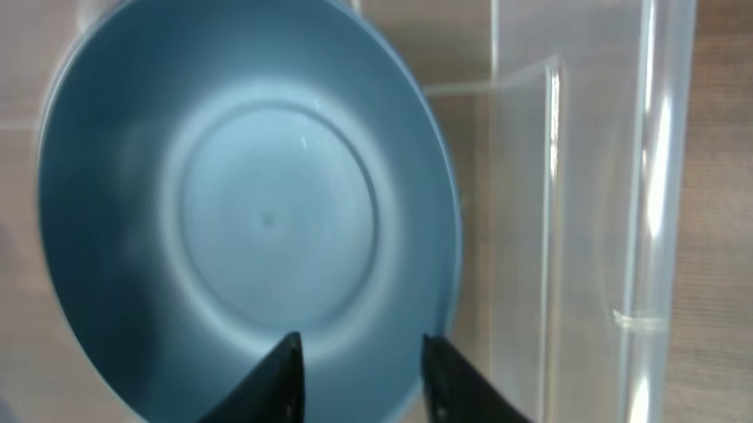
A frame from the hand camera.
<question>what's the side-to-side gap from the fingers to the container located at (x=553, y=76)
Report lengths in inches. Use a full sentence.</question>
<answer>The left/right gap between the gripper fingers and the container located at (x=553, y=76) measures 3.5 inches right.</answer>
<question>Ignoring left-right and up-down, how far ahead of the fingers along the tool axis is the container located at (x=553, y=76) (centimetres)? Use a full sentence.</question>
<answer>The remaining forward travel before the fingers are even with the container located at (x=553, y=76) is 12.9 centimetres.</answer>
